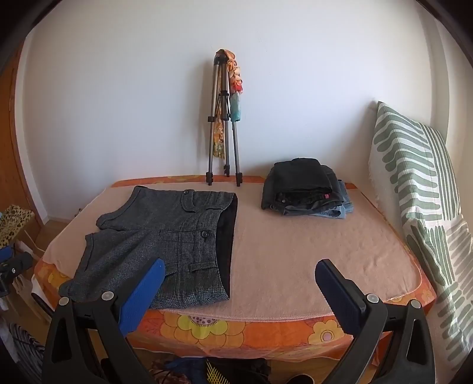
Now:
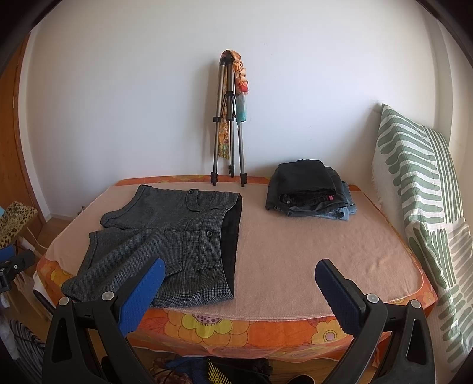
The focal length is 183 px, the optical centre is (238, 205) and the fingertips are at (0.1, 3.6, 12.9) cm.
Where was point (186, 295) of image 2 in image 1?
[181, 296]
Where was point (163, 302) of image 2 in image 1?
[158, 304]
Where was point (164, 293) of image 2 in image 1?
[159, 294]
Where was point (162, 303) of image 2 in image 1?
[157, 304]
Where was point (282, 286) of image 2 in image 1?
[278, 285]
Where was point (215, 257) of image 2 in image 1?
[210, 257]
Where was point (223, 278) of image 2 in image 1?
[219, 279]
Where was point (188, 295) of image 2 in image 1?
[183, 296]
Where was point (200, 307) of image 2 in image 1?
[195, 308]
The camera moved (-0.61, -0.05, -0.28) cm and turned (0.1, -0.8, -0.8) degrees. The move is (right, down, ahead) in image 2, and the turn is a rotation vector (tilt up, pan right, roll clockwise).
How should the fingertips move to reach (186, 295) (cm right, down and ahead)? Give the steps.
In image 1: (181, 296)
Lens distortion: too large to triangulate
Estimated depth ≈ 26.3 cm
Right of the camera ≈ -8.5 cm
Down from the camera ≈ 14.7 cm
Offset = (right, down, depth) − fingertips = (-8.5, 14.7, 26.3) − (0.1, 3.6, 12.9) = (-8.6, 11.1, 13.4) cm
Between the fingers? no
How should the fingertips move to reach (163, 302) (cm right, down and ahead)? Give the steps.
In image 1: (158, 304)
Lens distortion: too large to triangulate
Estimated depth ≈ 25.5 cm
Right of the camera ≈ -12.6 cm
Down from the camera ≈ 16.2 cm
Offset = (right, down, depth) − fingertips = (-12.6, 16.2, 25.5) − (0.1, 3.6, 12.9) = (-12.7, 12.6, 12.6) cm
Between the fingers? no
